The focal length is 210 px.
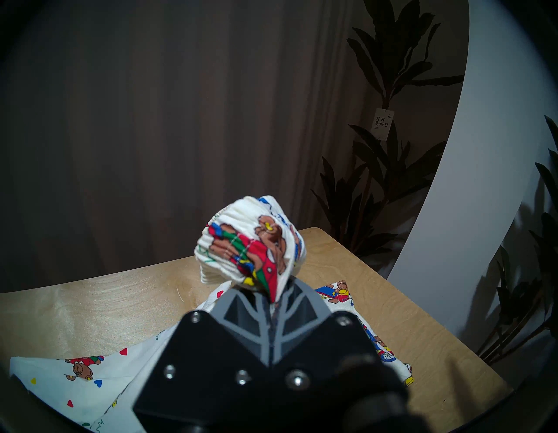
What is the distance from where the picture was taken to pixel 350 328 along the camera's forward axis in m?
0.07

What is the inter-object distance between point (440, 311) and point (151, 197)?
3.331 ft

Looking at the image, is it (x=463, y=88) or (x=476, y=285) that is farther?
(x=476, y=285)

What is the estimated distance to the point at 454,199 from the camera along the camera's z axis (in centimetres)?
44.7

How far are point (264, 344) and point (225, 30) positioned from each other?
894mm

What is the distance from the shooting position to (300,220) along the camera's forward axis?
125.8cm

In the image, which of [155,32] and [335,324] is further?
[155,32]

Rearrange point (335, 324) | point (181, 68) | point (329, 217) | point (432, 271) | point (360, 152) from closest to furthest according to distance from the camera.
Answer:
point (335, 324), point (432, 271), point (181, 68), point (360, 152), point (329, 217)

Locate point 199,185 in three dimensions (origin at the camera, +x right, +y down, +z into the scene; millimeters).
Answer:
(-311, -122, 855)

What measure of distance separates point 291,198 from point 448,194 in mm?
760

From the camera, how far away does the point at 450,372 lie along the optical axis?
0.746 feet

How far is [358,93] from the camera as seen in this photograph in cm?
105.2

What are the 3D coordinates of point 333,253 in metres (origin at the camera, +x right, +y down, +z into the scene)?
(0.125, 0.082, 0.451)

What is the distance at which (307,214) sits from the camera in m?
1.26

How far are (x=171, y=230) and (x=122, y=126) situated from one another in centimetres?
44.3

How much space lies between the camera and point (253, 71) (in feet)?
2.45

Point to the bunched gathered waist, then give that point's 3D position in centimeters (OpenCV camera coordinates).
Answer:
(250,244), at (-1.2, 1.4, 9.9)

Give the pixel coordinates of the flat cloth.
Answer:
[75, 372]

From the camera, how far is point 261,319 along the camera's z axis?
0.08 metres
